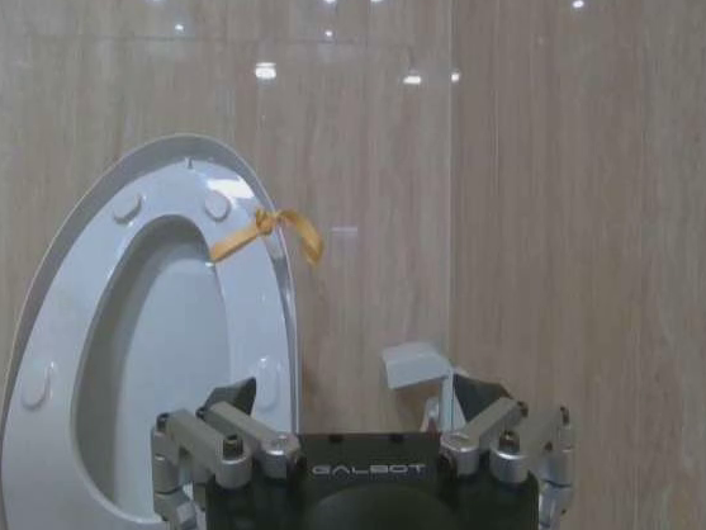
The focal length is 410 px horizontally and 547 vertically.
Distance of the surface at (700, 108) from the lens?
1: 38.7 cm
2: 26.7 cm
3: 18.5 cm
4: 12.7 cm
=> 2: 26.7 cm
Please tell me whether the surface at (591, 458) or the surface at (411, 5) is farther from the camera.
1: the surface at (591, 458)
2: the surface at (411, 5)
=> 2: the surface at (411, 5)
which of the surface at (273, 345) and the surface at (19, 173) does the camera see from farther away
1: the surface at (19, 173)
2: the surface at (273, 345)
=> 1: the surface at (19, 173)
